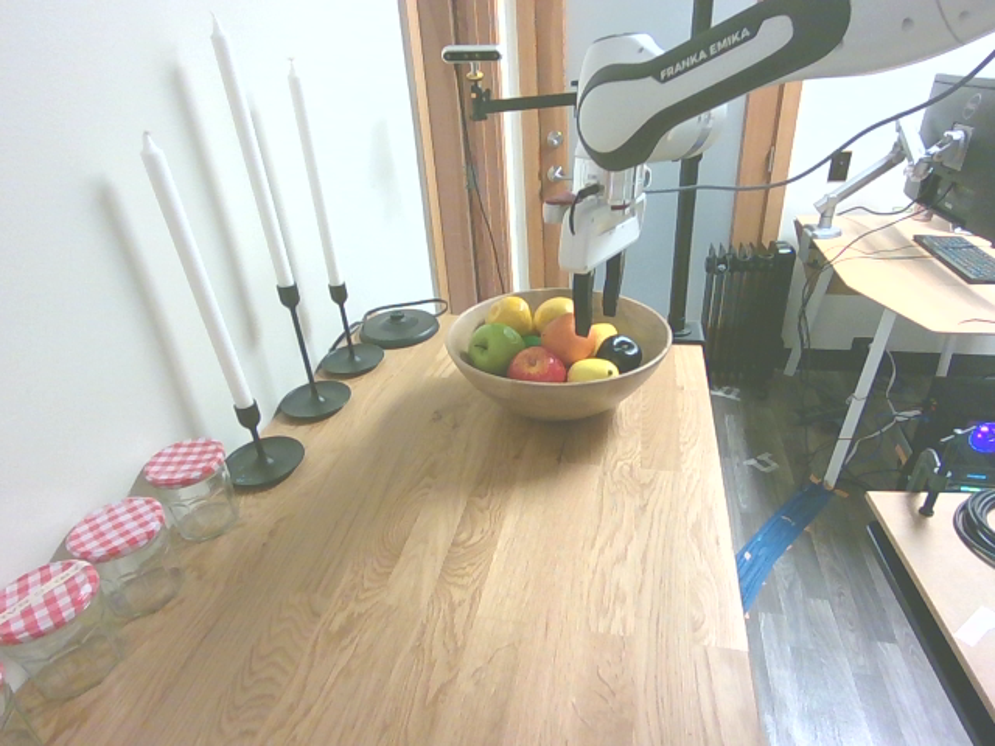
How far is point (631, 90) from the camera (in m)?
0.571
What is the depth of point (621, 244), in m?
0.813
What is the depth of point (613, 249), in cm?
79.2
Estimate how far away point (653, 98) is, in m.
0.562
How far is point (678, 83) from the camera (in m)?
0.544
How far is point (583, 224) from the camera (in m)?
0.707
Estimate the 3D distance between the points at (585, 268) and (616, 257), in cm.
13.4
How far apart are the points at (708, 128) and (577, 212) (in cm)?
16.0
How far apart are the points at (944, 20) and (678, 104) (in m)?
0.194
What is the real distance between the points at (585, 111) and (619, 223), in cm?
20.8
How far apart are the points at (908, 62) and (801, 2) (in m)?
0.106
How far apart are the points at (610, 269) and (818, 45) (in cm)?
40.8
